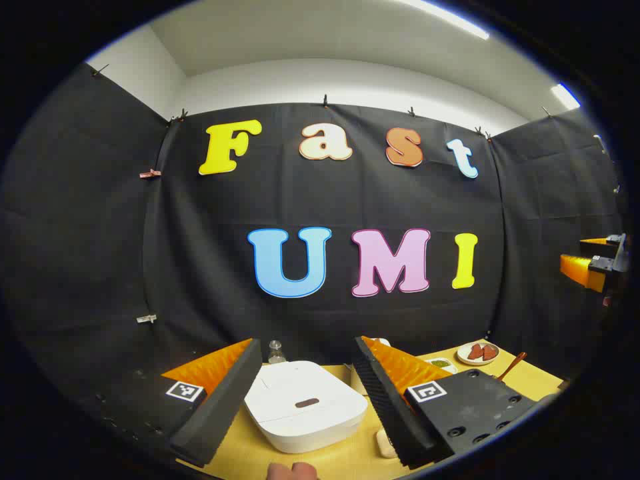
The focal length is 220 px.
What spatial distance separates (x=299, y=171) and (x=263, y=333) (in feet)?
2.608

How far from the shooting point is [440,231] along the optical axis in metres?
0.885

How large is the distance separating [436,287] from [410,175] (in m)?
0.599

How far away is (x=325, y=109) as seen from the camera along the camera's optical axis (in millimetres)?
903

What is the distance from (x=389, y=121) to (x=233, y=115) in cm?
80.6

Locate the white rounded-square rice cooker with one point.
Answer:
(304, 407)

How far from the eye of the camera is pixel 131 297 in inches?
23.41

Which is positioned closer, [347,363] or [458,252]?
[347,363]

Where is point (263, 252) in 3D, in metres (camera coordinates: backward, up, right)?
(-0.827, -0.056, -0.227)

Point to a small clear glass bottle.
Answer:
[276, 351]

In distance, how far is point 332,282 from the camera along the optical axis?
0.838 meters

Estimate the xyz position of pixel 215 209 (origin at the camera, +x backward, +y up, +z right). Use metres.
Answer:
(-0.821, 0.149, -0.441)

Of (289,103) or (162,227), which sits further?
(289,103)

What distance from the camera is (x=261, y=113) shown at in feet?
2.859

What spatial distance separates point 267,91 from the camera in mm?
893

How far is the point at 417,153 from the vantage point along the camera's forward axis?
917mm

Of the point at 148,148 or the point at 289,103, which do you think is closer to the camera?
the point at 148,148

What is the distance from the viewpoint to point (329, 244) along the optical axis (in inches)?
33.49

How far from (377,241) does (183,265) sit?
0.847 metres
